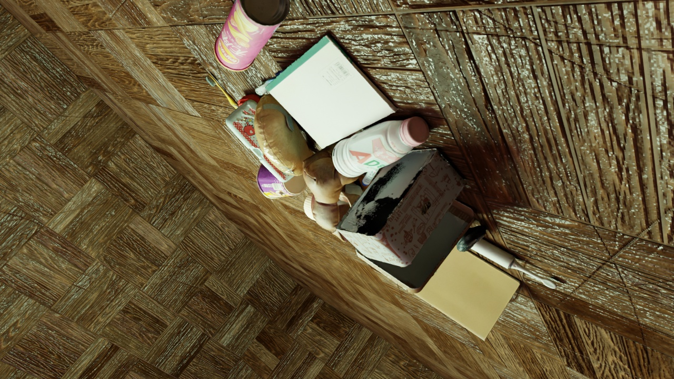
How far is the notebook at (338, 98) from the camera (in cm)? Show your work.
Edge pixels: (295, 60), (359, 130)
Physical size ≈ 15.1 cm
Size in the image = √((359 − 295)² + (130 − 60)²) = 95 px
Focal length ≈ 480 px
Depth = focal length × physical size ÷ size in the image = 480 × 15.1 ÷ 95 = 76.3 cm
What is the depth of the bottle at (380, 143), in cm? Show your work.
Edge pixels: (333, 166), (427, 125)
Physical size ≈ 16.1 cm
Size in the image = √((427 − 333)² + (166 − 125)²) = 103 px
Depth = focal length × physical size ÷ size in the image = 480 × 16.1 ÷ 103 = 75.0 cm
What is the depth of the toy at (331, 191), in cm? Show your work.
Edge pixels: (335, 143), (323, 228)
Physical size ≈ 17.3 cm
Size in the image = √((335 − 323)² + (228 − 143)²) = 86 px
Depth = focal length × physical size ÷ size in the image = 480 × 17.3 ÷ 86 = 96.6 cm
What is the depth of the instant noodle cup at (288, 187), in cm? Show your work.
Edge pixels: (257, 175), (305, 189)
Physical size ≈ 12.9 cm
Size in the image = √((305 − 257)² + (189 − 175)²) = 50 px
Depth = focal length × physical size ÷ size in the image = 480 × 12.9 ÷ 50 = 123.8 cm
